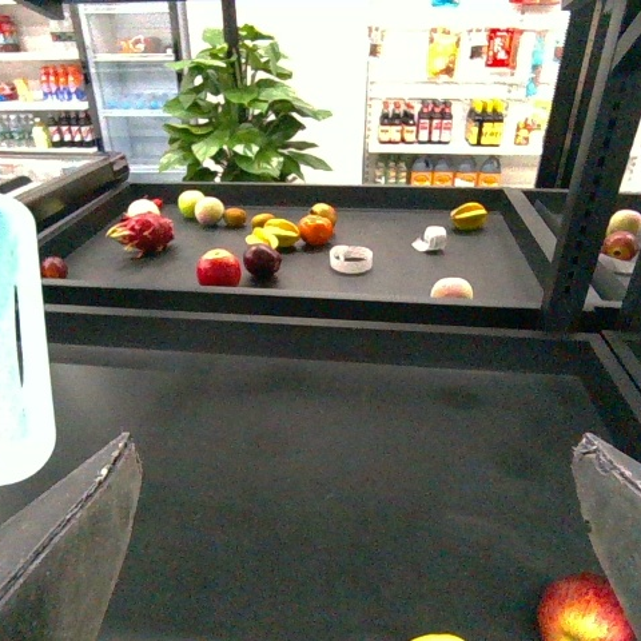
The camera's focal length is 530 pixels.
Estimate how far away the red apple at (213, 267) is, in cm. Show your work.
Physical size ≈ 9.1 cm
Endpoints: (196, 267), (241, 267)
Size in the image = 241 − 196 = 45 px
Depth = focal length × physical size ÷ size in the image = 530 × 9.1 ÷ 45 = 107.2 cm
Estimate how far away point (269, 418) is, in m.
0.763
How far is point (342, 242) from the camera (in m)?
1.333
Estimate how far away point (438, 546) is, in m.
0.578
